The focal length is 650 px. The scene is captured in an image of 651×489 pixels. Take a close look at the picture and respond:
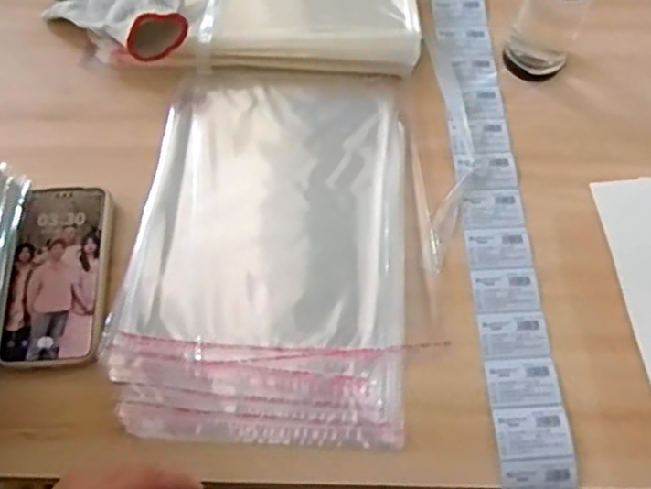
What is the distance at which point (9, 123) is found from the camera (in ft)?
2.195

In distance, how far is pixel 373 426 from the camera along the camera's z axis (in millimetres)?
528

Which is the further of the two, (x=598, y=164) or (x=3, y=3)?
(x=3, y=3)

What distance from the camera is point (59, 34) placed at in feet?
2.347

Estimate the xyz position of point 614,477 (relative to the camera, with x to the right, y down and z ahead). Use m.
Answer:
(0.228, 0.184, 0.509)

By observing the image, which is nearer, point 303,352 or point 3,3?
point 303,352

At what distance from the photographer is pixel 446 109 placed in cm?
65.5

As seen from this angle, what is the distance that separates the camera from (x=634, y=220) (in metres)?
0.584

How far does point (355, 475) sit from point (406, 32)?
0.436m

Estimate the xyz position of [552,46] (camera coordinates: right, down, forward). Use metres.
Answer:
(0.226, -0.197, 0.642)

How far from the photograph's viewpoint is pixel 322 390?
542 millimetres

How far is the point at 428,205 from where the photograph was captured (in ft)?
2.023

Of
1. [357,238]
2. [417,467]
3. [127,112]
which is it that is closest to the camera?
[417,467]

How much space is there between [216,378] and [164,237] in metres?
0.141

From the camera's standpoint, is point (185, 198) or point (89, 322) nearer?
point (89, 322)

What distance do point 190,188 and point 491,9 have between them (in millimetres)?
390

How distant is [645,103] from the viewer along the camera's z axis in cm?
68.4

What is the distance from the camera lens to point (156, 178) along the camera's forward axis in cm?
63.0

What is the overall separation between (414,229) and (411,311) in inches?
3.19

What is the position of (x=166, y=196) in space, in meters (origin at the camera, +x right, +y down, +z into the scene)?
(-0.150, -0.045, 0.623)

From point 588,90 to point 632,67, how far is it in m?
0.062

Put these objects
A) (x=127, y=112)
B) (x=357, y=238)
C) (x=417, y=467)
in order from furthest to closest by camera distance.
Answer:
(x=127, y=112) → (x=357, y=238) → (x=417, y=467)

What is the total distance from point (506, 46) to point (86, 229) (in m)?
0.474
